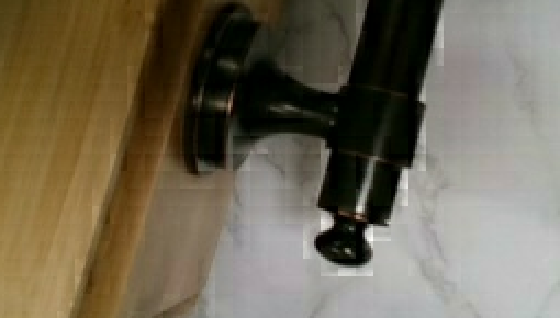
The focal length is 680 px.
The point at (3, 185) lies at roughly 0.158 meters from the camera.
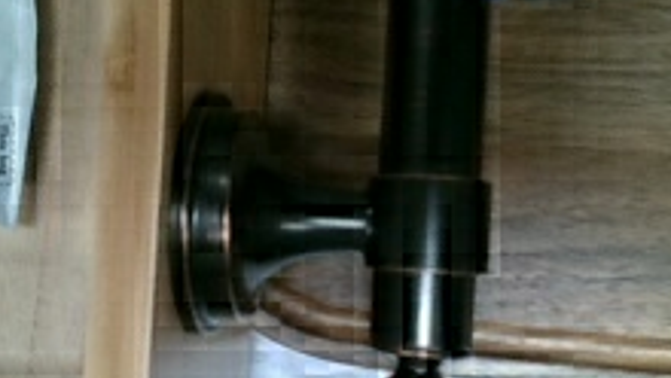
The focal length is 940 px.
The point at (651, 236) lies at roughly 0.251 meters from the camera.
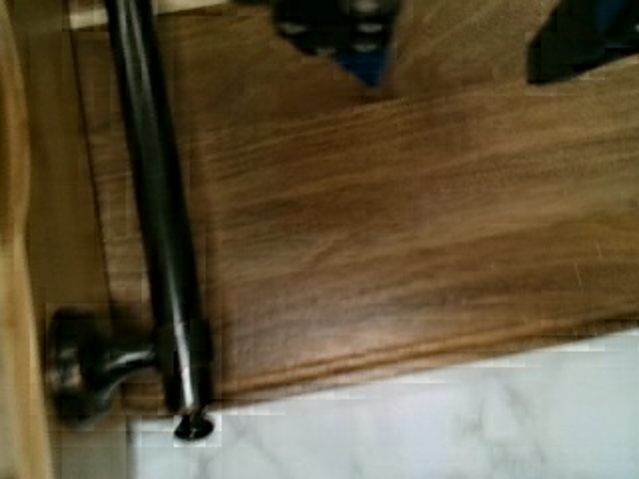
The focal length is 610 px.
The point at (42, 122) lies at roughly 0.288 meters from the camera.
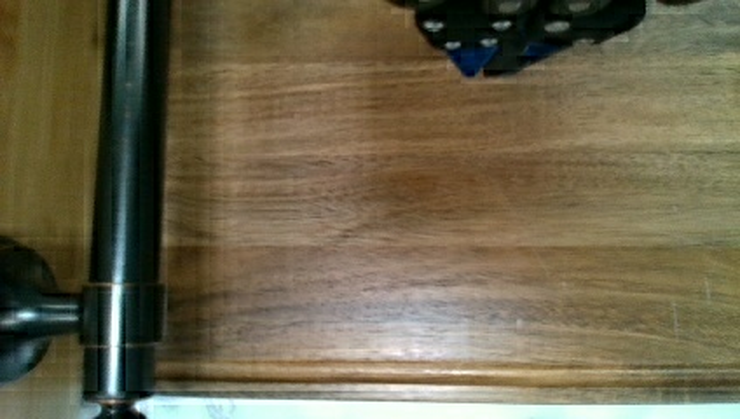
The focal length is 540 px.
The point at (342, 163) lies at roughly 0.246 meters from the camera.
